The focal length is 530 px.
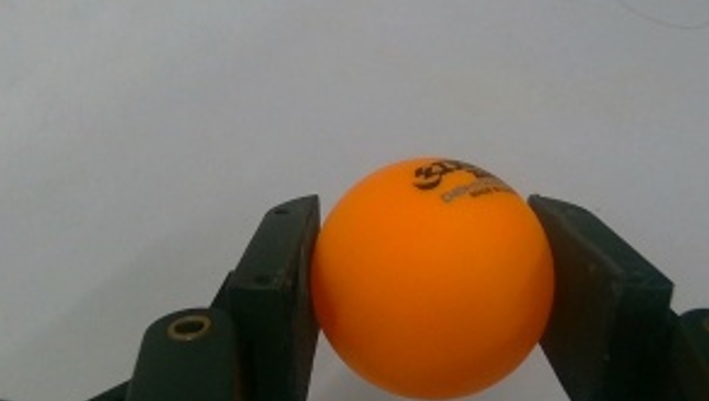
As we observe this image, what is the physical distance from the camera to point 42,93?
0.592 feet

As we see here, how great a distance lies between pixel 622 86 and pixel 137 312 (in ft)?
0.633

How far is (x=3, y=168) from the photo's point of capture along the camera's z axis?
164 millimetres

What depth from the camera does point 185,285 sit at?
0.493 feet

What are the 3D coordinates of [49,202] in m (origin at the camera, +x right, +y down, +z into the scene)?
(-0.092, 0.001, 0.159)

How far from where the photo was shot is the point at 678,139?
0.644 ft

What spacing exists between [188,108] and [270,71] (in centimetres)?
3.3

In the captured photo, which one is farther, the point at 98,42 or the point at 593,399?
the point at 98,42

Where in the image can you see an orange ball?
(433, 278)

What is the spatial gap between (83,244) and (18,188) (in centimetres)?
2.9

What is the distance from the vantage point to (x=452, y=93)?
7.77 inches

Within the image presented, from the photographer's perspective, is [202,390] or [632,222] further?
[632,222]

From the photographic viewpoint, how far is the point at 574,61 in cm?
21.2

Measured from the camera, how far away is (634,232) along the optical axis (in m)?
0.173

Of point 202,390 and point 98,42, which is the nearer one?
point 202,390

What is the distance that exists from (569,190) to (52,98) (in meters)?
0.178

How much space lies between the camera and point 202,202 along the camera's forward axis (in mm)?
164

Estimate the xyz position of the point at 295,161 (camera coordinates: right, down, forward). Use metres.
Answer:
(-0.020, -0.013, 0.175)
